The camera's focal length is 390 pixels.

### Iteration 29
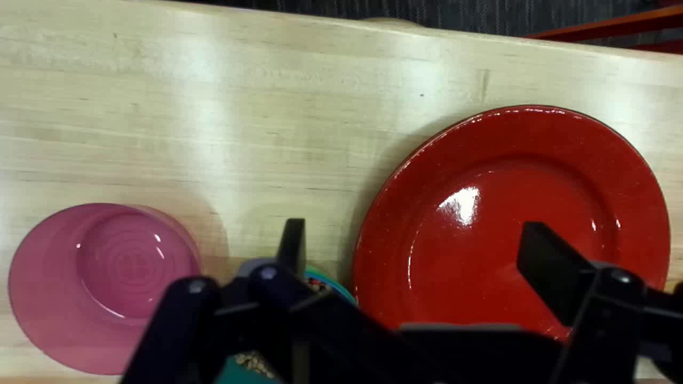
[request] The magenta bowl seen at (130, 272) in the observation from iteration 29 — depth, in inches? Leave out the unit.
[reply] 11.7
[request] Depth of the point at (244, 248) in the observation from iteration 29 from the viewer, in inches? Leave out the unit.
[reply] 12.1

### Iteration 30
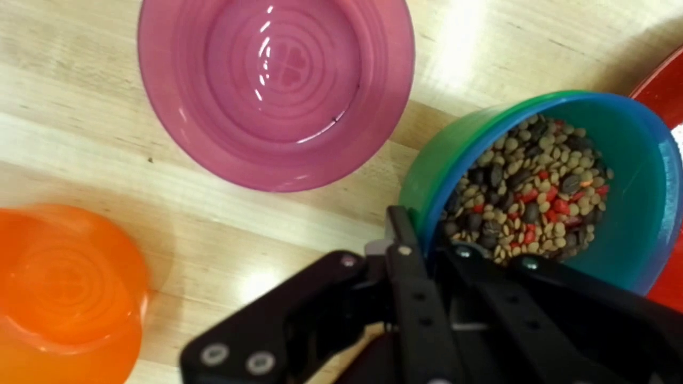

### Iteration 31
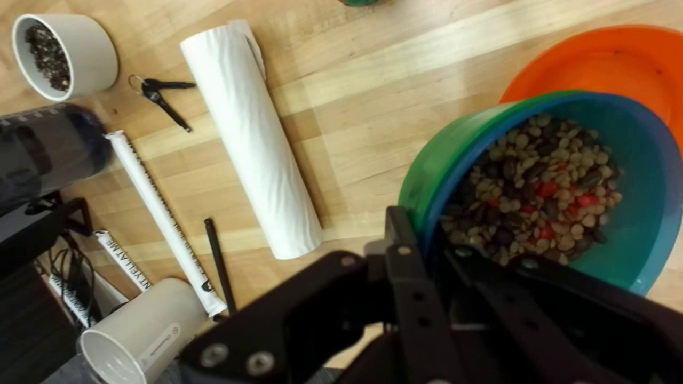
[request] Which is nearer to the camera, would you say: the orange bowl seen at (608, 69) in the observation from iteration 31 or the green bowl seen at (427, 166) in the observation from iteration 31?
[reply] green bowl
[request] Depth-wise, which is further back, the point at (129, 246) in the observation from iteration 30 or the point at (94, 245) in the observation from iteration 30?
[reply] point at (129, 246) in the observation from iteration 30
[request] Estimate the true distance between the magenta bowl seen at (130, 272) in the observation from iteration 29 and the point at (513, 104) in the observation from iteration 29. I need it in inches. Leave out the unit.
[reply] 12.7
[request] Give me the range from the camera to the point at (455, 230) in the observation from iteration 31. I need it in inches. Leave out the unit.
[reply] 7.6
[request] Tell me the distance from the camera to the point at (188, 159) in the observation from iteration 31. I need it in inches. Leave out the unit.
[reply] 17.4
